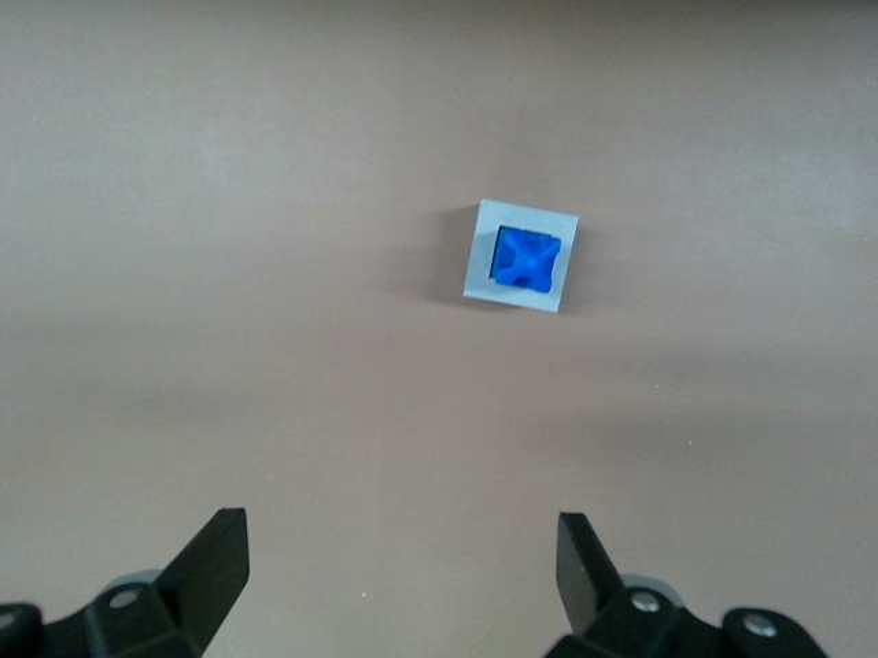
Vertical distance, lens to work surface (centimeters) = 57
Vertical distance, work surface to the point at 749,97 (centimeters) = 0
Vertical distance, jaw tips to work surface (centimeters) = 43
